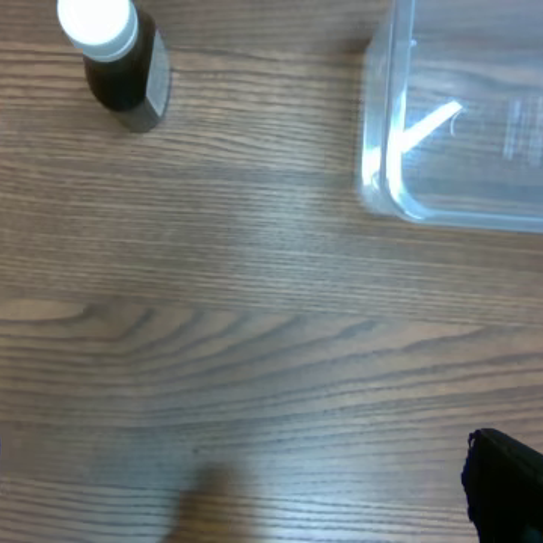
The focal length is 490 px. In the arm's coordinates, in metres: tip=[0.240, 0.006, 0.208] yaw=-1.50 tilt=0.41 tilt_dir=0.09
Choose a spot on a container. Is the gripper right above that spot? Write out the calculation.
Container: pixel (537, 98)
Going straight down, the gripper lands at: (230, 309)
Gap right in the image ≈ 0.188 m
Gap up in the image ≈ 0.134 m
Image right, in the arm's axes = (cos(yaw), sin(yaw)) = (cos(-1.50), sin(-1.50)) = (0.071, -0.997)
Image up, in the arm's axes = (-sin(yaw), cos(yaw)) = (0.997, 0.071)
Move = gap right × image right + gap up × image up = 0.188 × (0.071, -0.997) + 0.134 × (0.997, 0.071) = (0.147, -0.178) m
Target = tip + move = (0.240, 0.006) + (0.147, -0.178) = (0.387, -0.172) m
Distance to move = √(0.147² + (-0.178)²) = 0.231 m
Lined up (within 0.02 m)? 0.231 ≥ 0.02, so no
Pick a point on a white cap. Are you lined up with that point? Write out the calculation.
White cap: pixel (98, 21)
Going straight down, the gripper lands at: (230, 309)
Gap right in the image ≈ -0.055 m
Gap up in the image ≈ 0.129 m
Image right, in the arm's axes = (cos(yaw), sin(yaw)) = (cos(-1.50), sin(-1.50)) = (0.071, -0.997)
Image up, in the arm's axes = (-sin(yaw), cos(yaw)) = (0.997, 0.071)
Move = gap right × image right + gap up × image up = -0.055 × (0.071, -0.997) + 0.129 × (0.997, 0.071) = (0.125, 0.064) m
Target = tip + move = (0.240, 0.006) + (0.125, 0.064) = (0.365, 0.070) m
Distance to move = √(0.125² + 0.064²) = 0.140 m
Lined up (within 0.02 m)? 0.140 ≥ 0.02, so no
